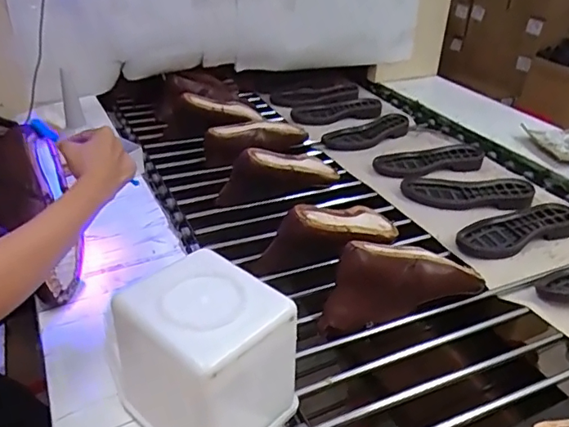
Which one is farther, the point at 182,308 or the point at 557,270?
the point at 557,270

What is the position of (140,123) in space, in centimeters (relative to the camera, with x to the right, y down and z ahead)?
(-42.4, -26.6, 153.1)

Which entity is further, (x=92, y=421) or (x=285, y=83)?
(x=285, y=83)

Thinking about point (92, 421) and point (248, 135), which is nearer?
point (92, 421)

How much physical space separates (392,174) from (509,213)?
0.927ft

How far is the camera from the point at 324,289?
33.84 inches

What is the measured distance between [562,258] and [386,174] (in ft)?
1.412

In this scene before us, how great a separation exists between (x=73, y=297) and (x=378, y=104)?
111.4 centimetres

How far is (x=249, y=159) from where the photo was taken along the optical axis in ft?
3.424

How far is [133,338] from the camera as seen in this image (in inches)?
19.71

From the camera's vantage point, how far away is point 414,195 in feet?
3.732

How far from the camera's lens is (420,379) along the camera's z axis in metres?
0.703

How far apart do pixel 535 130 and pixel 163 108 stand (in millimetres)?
1026

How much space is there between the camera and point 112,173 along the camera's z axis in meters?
0.691

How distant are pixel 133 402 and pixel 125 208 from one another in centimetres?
46.6

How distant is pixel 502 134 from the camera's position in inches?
56.73

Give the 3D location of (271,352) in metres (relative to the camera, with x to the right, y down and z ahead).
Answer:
(-0.013, 0.136, 0.512)

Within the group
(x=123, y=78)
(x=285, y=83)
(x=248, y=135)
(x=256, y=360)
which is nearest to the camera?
(x=256, y=360)

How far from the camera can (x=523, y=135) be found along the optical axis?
4.592 ft

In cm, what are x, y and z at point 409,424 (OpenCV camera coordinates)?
(15.2, 25.7, 63.6)

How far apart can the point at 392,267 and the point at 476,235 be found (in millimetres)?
286

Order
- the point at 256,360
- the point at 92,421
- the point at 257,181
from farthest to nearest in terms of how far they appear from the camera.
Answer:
the point at 257,181 > the point at 92,421 > the point at 256,360

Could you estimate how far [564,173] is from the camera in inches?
47.34
